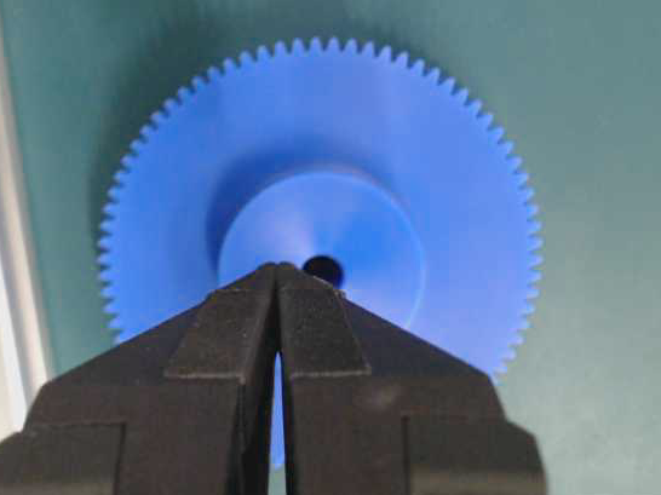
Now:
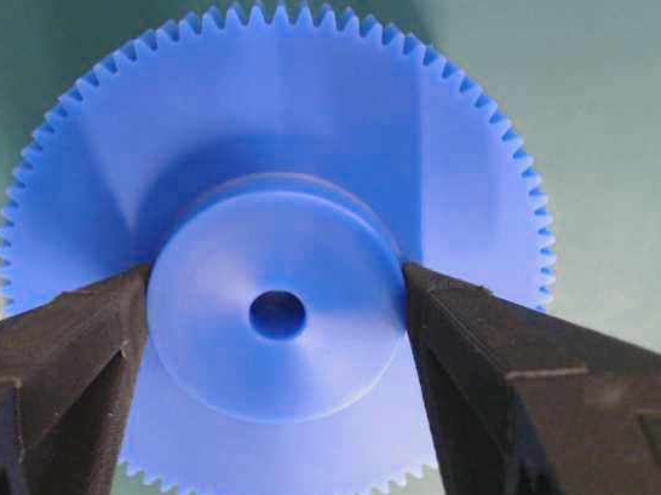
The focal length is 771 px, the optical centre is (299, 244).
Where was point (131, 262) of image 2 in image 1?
moved
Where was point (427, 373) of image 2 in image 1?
on the gripper
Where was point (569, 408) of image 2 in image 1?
on the gripper
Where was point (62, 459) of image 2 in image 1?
on the gripper
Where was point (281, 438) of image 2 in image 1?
hidden
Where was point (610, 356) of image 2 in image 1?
on the gripper
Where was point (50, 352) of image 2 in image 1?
on the gripper
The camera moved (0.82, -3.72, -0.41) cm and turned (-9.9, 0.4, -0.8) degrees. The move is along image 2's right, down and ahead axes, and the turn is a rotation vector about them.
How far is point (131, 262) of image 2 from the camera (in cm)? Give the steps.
In image 1: it moved, so can't triangulate
Depth ~ 17.2 cm
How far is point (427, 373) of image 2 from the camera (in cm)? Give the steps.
In image 1: it moves with the camera, so can't triangulate
Depth ~ 14.7 cm
